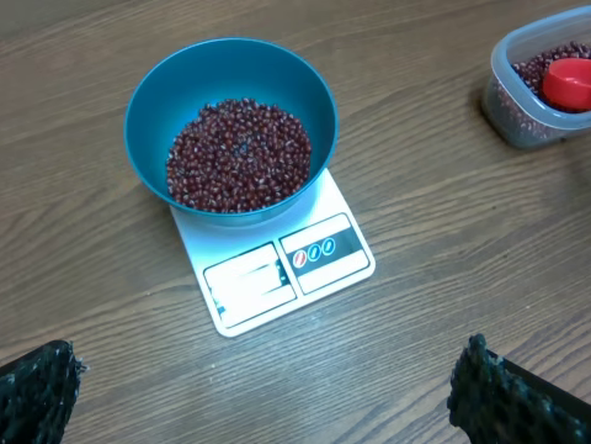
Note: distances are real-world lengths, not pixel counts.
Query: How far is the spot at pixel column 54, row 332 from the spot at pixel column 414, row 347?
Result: ~31.6 centimetres
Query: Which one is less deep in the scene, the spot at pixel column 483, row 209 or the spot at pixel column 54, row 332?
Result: the spot at pixel column 54, row 332
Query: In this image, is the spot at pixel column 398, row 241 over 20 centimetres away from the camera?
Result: yes
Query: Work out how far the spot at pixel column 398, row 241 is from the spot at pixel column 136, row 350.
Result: ~26.0 centimetres
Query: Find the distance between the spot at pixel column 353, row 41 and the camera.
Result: ~48.9 centimetres
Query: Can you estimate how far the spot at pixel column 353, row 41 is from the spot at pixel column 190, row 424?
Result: ~44.8 centimetres
